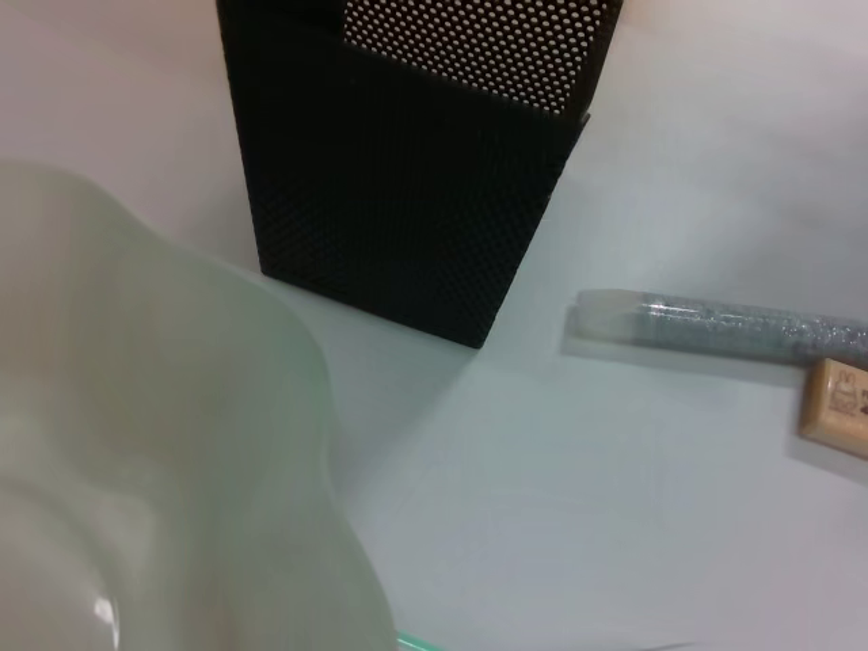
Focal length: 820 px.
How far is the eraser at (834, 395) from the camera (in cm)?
24.1
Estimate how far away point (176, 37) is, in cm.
28.5
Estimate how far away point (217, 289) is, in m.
0.189
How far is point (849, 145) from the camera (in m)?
0.294
